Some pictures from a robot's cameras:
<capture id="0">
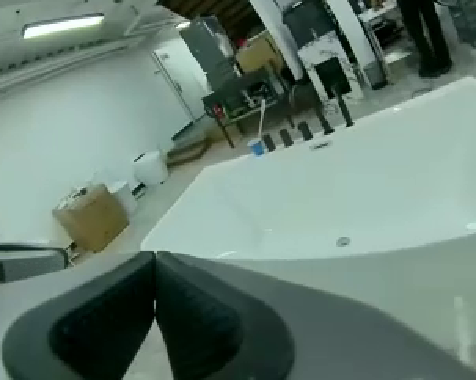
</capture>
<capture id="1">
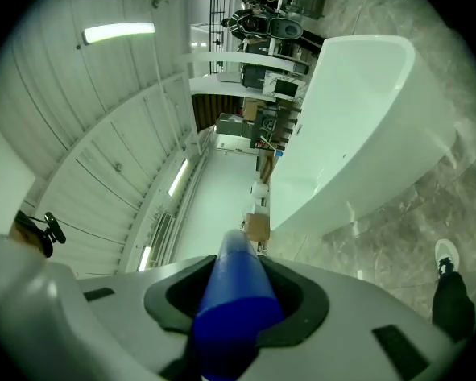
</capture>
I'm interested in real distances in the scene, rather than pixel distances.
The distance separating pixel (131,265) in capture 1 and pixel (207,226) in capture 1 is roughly 2.29 m.
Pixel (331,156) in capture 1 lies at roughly 0.47 m from the camera.
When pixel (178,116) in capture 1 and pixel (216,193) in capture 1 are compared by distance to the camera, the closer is pixel (178,116) in capture 1.
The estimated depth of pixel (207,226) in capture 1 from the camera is 3.60 m.
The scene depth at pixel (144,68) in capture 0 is 4.18 m.
